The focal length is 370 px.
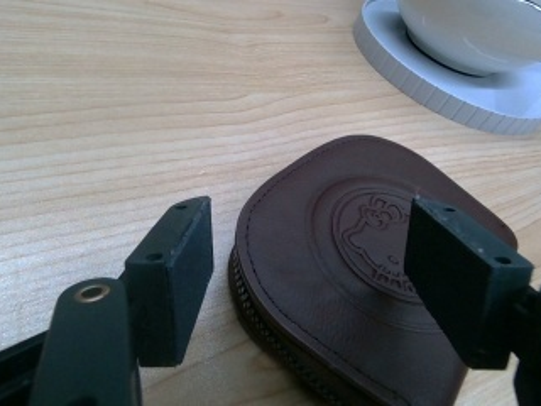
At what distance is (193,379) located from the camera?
110mm

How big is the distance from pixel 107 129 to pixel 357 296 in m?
0.12

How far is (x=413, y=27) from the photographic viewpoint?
259mm

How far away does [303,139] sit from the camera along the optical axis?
0.19 meters

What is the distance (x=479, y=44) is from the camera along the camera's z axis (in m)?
0.23

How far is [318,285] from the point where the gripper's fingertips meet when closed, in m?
0.02

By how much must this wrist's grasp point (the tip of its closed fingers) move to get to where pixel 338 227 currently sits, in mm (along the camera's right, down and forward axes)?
(12, 1, 11)

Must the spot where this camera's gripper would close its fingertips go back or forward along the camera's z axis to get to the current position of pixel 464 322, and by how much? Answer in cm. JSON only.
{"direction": "back", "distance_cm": 3.9}

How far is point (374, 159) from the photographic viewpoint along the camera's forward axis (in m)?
0.15

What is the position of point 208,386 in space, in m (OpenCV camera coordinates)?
(-0.018, 0.055, 0.110)

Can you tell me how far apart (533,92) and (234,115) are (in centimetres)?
24.7

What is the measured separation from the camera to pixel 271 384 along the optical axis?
4.51 inches

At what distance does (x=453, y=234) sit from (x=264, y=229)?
0.06 meters

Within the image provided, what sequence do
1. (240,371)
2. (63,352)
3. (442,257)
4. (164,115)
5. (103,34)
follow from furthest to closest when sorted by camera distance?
(103,34), (164,115), (240,371), (442,257), (63,352)

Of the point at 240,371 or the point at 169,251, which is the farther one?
the point at 240,371

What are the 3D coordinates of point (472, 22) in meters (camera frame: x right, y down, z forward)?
(0.125, -0.111, 0.223)

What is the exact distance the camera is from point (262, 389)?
0.11 meters

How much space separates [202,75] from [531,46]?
204 millimetres

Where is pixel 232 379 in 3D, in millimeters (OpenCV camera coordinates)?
(-12, 54, 113)

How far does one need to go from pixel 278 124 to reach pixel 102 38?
0.349ft

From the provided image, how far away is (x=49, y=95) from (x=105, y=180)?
54 mm

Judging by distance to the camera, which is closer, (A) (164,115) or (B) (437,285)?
(B) (437,285)

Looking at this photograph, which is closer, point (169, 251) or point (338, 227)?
point (169, 251)

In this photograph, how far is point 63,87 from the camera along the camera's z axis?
0.17m

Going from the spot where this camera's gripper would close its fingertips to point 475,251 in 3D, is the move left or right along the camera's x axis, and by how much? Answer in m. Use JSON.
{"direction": "right", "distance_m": 0.030}

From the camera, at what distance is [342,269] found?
0.11m

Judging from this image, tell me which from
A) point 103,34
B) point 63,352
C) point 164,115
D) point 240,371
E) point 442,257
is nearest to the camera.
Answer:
point 63,352
